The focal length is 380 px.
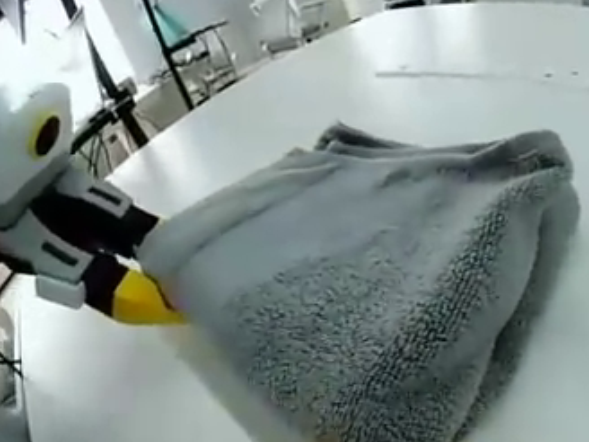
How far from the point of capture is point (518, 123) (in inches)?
10.60

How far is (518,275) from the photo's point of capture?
11.1 centimetres

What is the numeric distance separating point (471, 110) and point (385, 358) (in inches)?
11.32

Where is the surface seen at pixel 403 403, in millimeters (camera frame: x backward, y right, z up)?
(-96, 30, -52)

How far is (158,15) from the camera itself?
166.9cm

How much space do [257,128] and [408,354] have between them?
0.425m

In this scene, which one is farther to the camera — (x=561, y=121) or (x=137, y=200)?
(x=137, y=200)

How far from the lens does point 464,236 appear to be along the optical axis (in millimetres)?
117

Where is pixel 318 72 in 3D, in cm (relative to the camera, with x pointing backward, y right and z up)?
(-61.8, 3.0, 25.4)

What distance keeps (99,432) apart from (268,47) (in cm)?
331.4

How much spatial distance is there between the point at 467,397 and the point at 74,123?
1140 millimetres

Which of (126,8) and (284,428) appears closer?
(284,428)

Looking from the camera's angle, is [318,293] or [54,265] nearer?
[318,293]

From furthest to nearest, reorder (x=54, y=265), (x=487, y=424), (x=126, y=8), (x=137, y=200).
(x=126, y=8) > (x=137, y=200) > (x=54, y=265) > (x=487, y=424)

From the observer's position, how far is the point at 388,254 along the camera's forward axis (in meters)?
0.137

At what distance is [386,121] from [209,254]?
234 millimetres

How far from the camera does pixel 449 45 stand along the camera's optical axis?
51.1 centimetres

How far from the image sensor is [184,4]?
4119mm

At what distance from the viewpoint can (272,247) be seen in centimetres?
17.5

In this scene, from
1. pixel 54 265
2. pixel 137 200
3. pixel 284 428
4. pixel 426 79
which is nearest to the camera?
pixel 284 428

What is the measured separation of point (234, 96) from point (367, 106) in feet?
1.350

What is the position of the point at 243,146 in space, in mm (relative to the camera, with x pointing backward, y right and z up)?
(-456, -64, 91)

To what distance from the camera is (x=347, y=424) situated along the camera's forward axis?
9.7 centimetres
